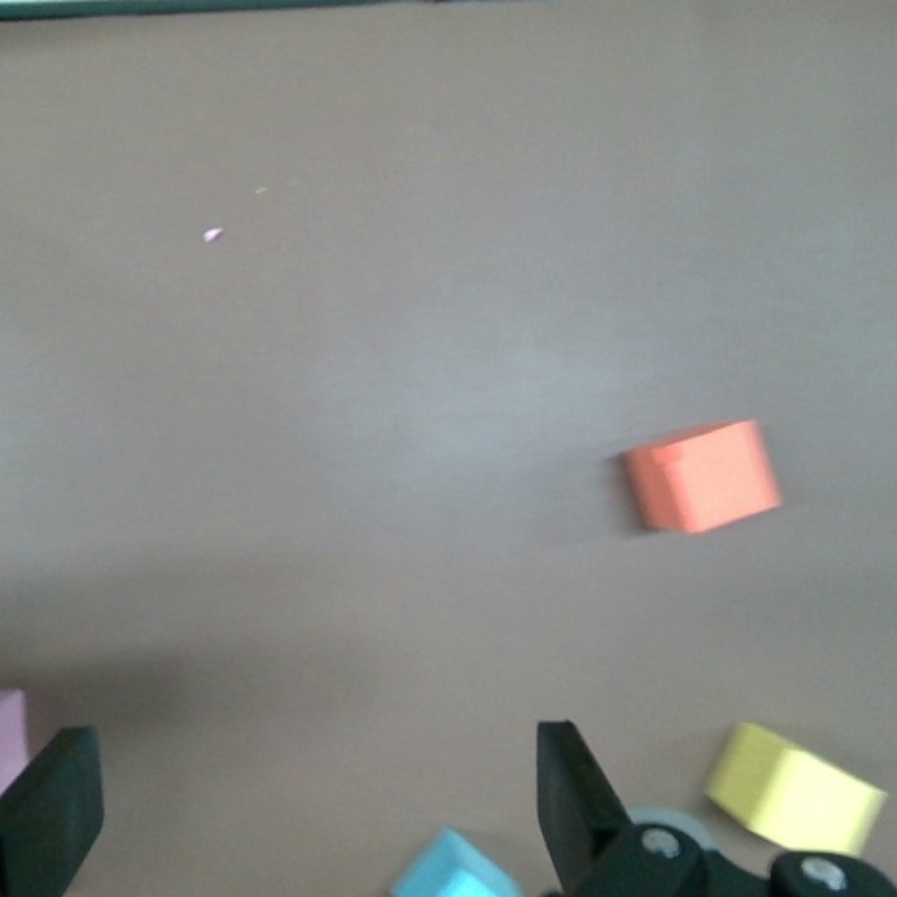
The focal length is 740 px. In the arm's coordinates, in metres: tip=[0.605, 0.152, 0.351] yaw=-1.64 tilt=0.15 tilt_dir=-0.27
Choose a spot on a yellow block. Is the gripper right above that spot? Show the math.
Yellow block: pixel (781, 790)
Going straight down, the gripper lands at: (335, 564)
Error right in the picture ≈ 0.285 m
Error up in the picture ≈ -0.146 m
Picture right, in the arm's axes = (cos(yaw), sin(yaw)) = (cos(-1.64), sin(-1.64)) = (-0.069, -0.998)
Picture up, in the arm's axes = (-sin(yaw), cos(yaw)) = (0.998, -0.069)
Move = error right × picture right + error up × picture up = 0.285 × (-0.069, -0.998) + (-0.146) × (0.998, -0.069) = (-0.165, -0.274) m
New position = tip + move = (0.605, 0.152) + (-0.165, -0.274) = (0.440, -0.122) m
Distance to move = √((-0.165)² + (-0.274)²) = 0.320 m
Lined up (within 0.02 m)? 0.320 ≥ 0.02, so no
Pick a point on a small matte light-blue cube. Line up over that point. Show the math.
Small matte light-blue cube: pixel (449, 882)
Going straight down, the gripper lands at: (335, 564)
Error right in the picture ≈ 0.070 m
Error up in the picture ≈ -0.198 m
Picture right, in the arm's axes = (cos(yaw), sin(yaw)) = (cos(-1.64), sin(-1.64)) = (-0.069, -0.998)
Picture up, in the arm's axes = (-sin(yaw), cos(yaw)) = (0.998, -0.069)
Move = error right × picture right + error up × picture up = 0.070 × (-0.069, -0.998) + (-0.198) × (0.998, -0.069) = (-0.202, -0.056) m
New position = tip + move = (0.605, 0.152) + (-0.202, -0.056) = (0.403, 0.096) m
Distance to move = √((-0.202)² + (-0.056)²) = 0.210 m
Already lined up (within 0.02 m)? 0.210 ≥ 0.02, so no
